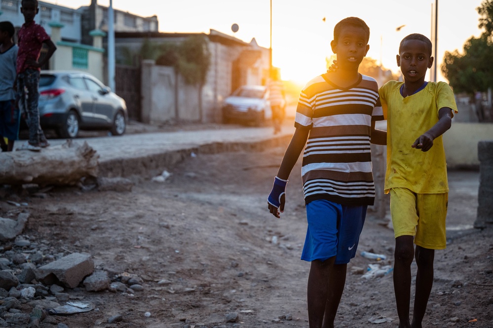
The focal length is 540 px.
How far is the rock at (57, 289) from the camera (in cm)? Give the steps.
Edge pixels: (49, 288), (64, 288)
Real span ≈ 10.4 cm
Span in the image = 64 − 49 = 15 px
Depth = focal length × real span ÷ span in the image = 540 × 10.4 ÷ 15 = 374.4 cm
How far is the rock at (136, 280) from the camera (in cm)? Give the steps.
Edge pixels: (127, 282), (142, 281)
Real span ≈ 12.2 cm
Span in the image = √((142 − 127)² + (282 − 281)²) = 15 px
Depth = focal length × real span ÷ span in the image = 540 × 12.2 ÷ 15 = 439.2 cm
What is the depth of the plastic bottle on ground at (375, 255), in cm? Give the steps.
Edge pixels: (360, 254), (386, 258)
Real span ≈ 28.5 cm
Span in the image = √((386 − 360)² + (258 − 254)²) = 26 px
Depth = focal length × real span ÷ span in the image = 540 × 28.5 ÷ 26 = 591.9 cm
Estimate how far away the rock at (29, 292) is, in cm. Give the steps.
Edge pixels: (20, 292), (35, 292)
Real span ≈ 10.5 cm
Span in the image = 35 − 20 = 15 px
Depth = focal length × real span ÷ span in the image = 540 × 10.5 ÷ 15 = 378.0 cm
